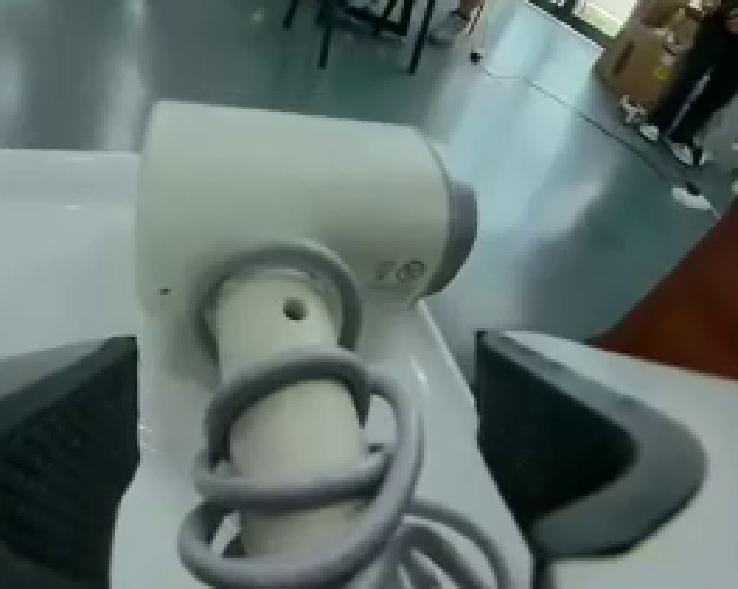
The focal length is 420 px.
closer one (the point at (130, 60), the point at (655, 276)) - the point at (130, 60)
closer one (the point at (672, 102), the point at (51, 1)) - the point at (51, 1)
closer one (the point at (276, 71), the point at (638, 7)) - the point at (276, 71)
